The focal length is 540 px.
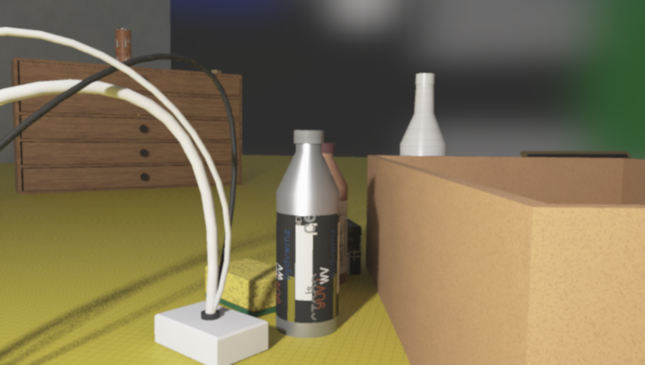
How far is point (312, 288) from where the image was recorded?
0.524m

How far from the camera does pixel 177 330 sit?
1.591ft

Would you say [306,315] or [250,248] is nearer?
[306,315]

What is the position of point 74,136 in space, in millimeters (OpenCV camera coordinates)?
(-826, -153, 1790)

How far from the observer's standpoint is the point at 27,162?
1723 mm

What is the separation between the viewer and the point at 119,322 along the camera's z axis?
56.5 centimetres

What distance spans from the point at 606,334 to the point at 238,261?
19.82 inches

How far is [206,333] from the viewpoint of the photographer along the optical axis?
0.460 m

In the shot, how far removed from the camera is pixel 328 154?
71.5cm

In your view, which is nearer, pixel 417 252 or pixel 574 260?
pixel 574 260

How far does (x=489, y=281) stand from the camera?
0.270m

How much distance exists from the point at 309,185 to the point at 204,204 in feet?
0.331

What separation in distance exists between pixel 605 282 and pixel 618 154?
3.867ft

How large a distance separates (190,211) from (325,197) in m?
0.944

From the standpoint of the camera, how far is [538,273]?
0.727ft

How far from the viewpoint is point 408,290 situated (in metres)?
0.485

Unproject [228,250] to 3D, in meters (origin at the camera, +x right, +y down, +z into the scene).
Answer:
(-0.085, 0.061, 0.485)

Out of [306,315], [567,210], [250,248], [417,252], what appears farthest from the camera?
[250,248]

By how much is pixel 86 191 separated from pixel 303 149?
1.522m

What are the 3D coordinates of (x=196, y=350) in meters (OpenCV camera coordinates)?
(-0.109, 0.147, 0.468)

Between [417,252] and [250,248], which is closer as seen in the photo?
[417,252]

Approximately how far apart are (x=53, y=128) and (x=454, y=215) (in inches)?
67.89

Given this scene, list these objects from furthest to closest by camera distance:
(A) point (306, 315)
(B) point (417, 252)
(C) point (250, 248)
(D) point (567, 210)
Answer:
(C) point (250, 248) → (A) point (306, 315) → (B) point (417, 252) → (D) point (567, 210)
